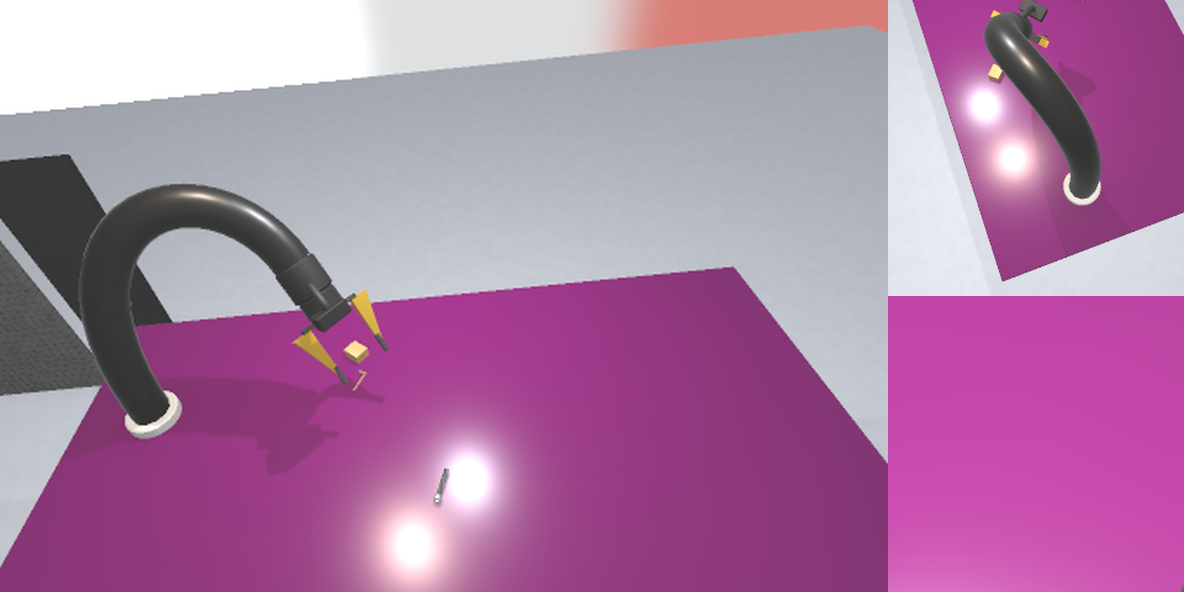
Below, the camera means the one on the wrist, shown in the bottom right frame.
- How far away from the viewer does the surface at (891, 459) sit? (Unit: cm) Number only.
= 23.0
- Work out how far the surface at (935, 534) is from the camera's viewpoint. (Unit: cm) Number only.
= 21.3
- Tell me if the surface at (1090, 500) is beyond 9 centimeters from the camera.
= Yes.
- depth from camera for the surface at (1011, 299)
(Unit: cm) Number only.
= 26.4
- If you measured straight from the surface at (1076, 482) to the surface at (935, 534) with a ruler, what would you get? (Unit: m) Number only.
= 0.061
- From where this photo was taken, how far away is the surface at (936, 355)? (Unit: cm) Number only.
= 25.3
